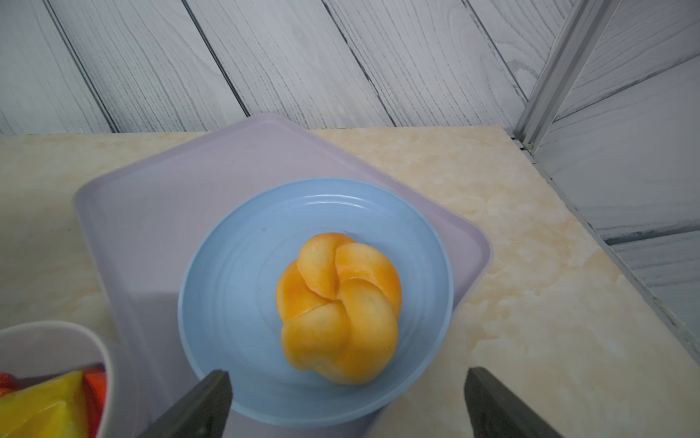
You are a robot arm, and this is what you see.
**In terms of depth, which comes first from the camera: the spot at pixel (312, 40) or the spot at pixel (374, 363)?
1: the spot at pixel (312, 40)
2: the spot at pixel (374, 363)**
2: the spot at pixel (374, 363)

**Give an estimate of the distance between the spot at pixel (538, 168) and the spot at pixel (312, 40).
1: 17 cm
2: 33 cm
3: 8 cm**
2: 33 cm

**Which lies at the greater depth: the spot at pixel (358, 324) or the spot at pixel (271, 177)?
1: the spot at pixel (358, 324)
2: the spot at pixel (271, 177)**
2: the spot at pixel (271, 177)

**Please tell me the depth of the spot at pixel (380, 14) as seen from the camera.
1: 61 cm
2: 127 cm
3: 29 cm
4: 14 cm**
3: 29 cm

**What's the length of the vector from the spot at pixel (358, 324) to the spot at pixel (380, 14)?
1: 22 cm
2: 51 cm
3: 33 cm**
3: 33 cm

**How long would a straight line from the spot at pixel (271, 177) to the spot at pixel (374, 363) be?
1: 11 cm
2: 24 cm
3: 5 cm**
2: 24 cm

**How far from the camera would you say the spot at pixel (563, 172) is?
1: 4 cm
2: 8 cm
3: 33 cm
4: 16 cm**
3: 33 cm

